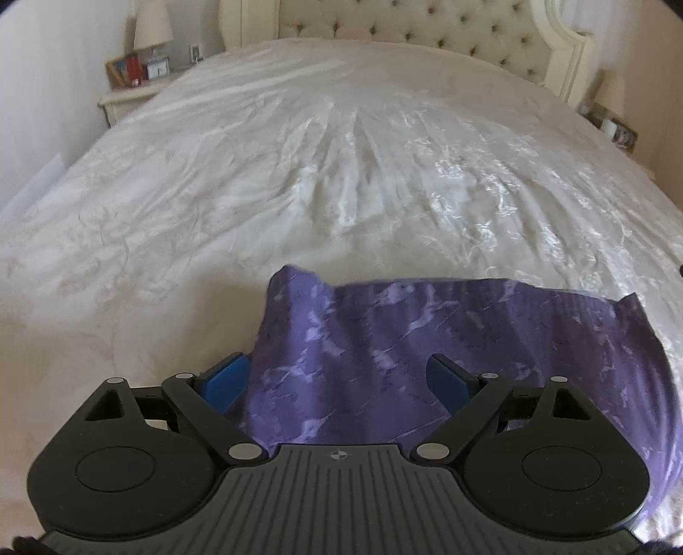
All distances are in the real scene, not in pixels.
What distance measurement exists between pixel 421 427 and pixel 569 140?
0.986 m

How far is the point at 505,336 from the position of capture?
0.268 m

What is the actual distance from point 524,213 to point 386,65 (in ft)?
2.616

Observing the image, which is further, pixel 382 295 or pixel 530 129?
pixel 530 129

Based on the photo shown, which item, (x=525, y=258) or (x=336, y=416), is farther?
(x=525, y=258)

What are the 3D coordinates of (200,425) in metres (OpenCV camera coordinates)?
(-0.033, 0.034, 0.069)

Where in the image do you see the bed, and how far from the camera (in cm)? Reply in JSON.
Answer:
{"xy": [341, 170], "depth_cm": 44.1}

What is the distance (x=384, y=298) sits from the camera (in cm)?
27.8

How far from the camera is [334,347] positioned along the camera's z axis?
0.248 metres

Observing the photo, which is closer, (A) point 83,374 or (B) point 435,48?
(A) point 83,374

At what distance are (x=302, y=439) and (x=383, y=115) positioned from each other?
63.7cm

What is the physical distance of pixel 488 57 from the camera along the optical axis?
1.052 m

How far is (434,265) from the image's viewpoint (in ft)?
1.100

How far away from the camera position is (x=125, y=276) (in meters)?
0.290

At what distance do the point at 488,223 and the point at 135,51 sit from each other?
1.589 meters

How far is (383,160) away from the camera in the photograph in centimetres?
47.1

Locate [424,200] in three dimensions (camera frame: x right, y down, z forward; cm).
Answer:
(12.2, -12.0, 41.4)

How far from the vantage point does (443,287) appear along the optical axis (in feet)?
0.941
